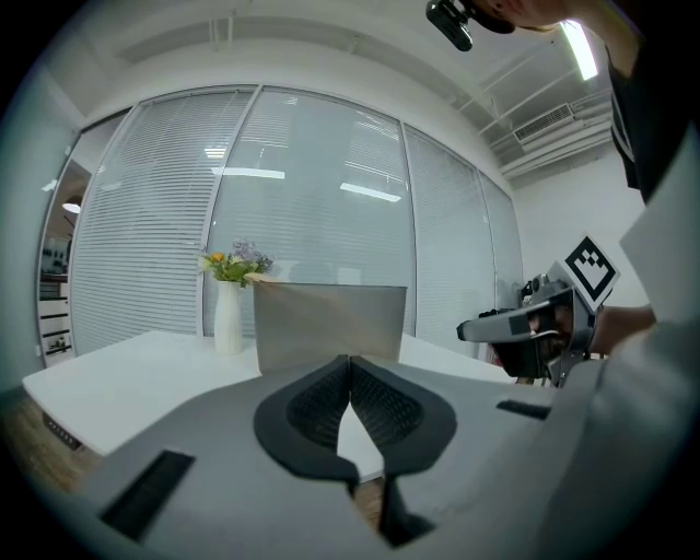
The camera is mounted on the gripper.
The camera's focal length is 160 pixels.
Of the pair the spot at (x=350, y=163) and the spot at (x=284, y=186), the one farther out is the spot at (x=350, y=163).
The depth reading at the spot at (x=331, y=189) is 80 cm.
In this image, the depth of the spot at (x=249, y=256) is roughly 46 cm.
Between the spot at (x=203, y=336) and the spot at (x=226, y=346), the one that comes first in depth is the spot at (x=226, y=346).
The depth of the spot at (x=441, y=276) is 104 cm.
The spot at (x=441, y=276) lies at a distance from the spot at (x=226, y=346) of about 120 cm.
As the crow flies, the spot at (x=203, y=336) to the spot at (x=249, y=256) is 43 cm.
